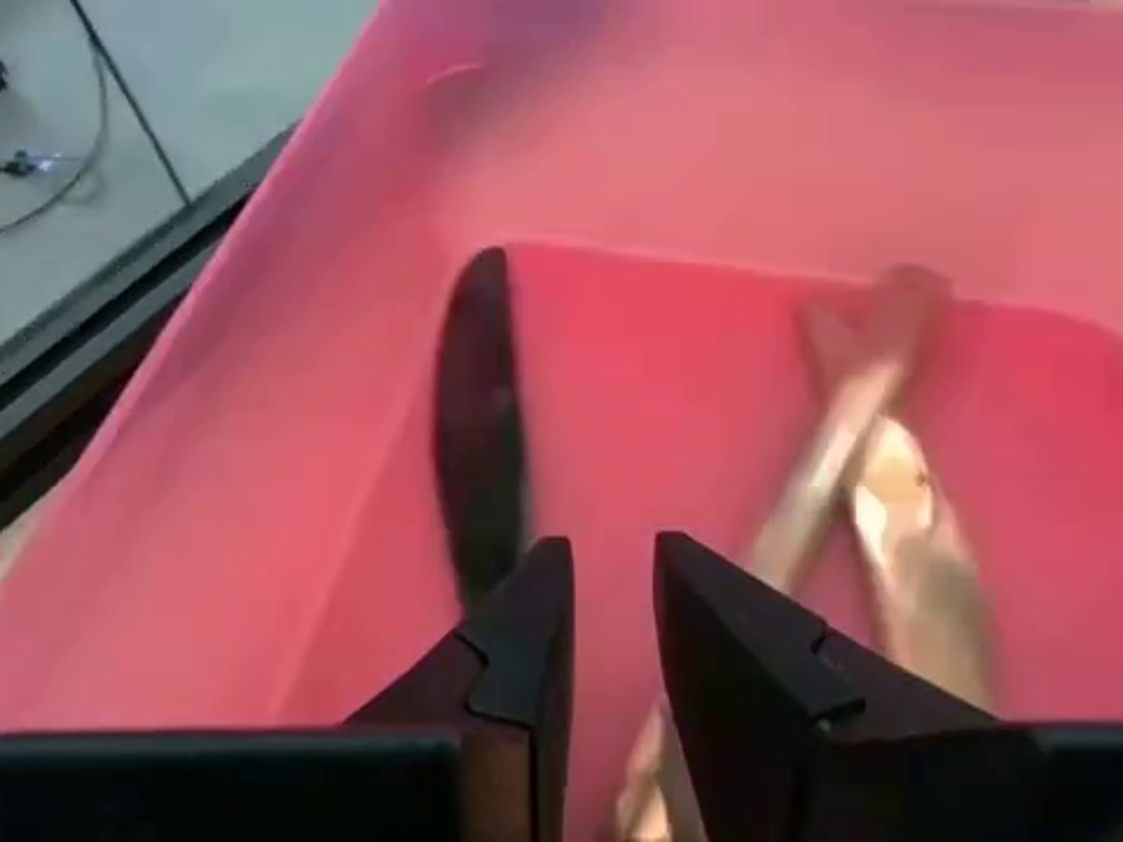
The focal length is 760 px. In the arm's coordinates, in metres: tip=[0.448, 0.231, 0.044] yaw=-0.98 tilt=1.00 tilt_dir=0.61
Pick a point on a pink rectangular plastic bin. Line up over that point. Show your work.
Pink rectangular plastic bin: at (707, 155)
Going straight down, the gripper lands at: (598, 654)
Offset right in the image ≈ 0.032 m
Offset up in the image ≈ 0.112 m
Image right, in the arm's axes = (cos(yaw), sin(yaw)) = (cos(-0.98), sin(-0.98)) = (0.557, -0.830)
Image up, in the arm's axes = (-sin(yaw), cos(yaw)) = (0.830, 0.557)
Move = offset right × image right + offset up × image up = 0.032 × (0.557, -0.830) + 0.112 × (0.830, 0.557) = (0.111, 0.036) m
Target = tip + move = (0.448, 0.231) + (0.111, 0.036) = (0.559, 0.267) m
Length of the move = √(0.111² + 0.036²) = 0.117 m
Lined up to begin with (within 0.02 m)? 0.117 ≥ 0.02, so no
